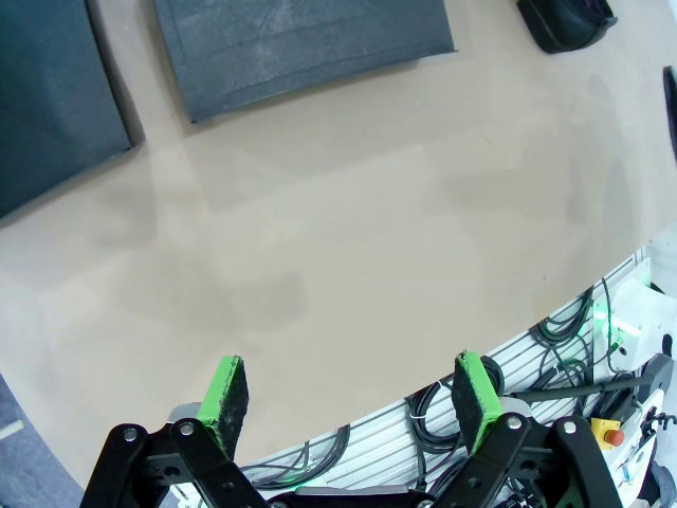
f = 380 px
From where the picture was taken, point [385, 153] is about 33.3 cm away.
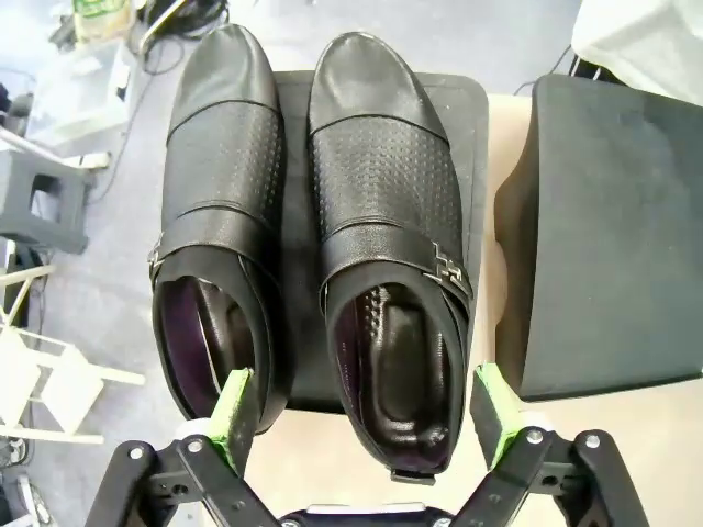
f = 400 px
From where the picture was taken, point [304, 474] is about 35.4 cm away.
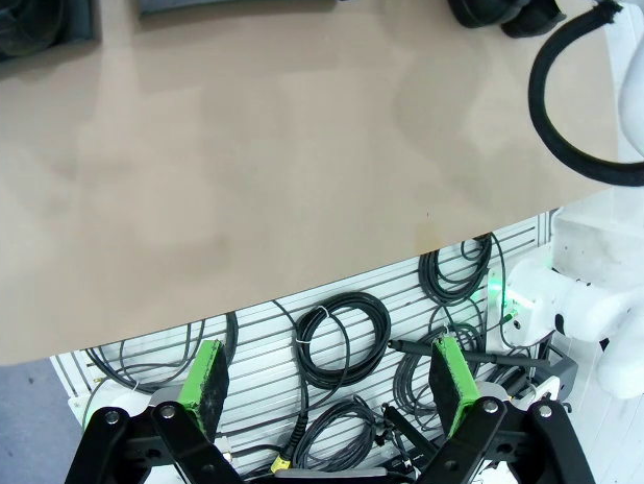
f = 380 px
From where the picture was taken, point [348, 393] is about 67.5 cm away.
